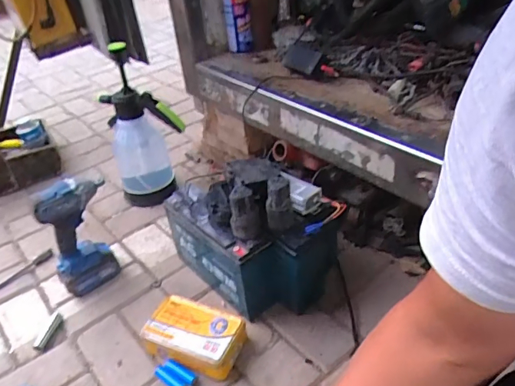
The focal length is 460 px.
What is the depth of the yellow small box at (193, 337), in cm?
82.6
